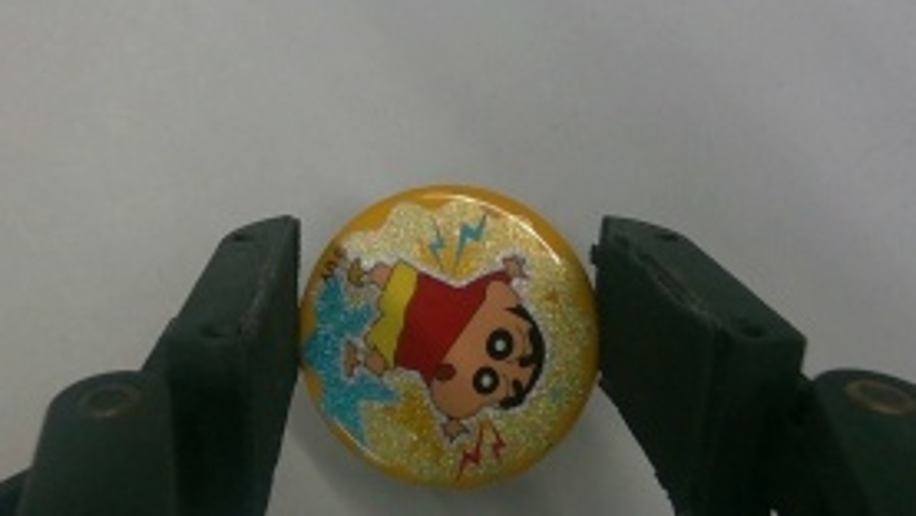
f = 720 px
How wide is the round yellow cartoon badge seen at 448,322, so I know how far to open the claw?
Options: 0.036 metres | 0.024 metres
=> 0.036 metres
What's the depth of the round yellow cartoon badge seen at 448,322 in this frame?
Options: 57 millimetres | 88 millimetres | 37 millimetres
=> 88 millimetres
